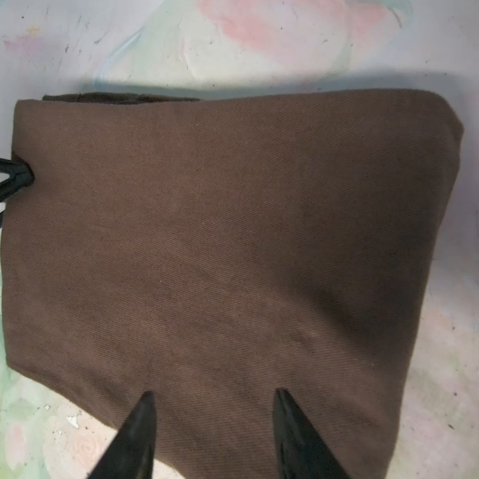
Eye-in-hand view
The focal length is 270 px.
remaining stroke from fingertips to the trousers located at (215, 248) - 10.6 centimeters
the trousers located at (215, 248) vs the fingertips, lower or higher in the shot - higher
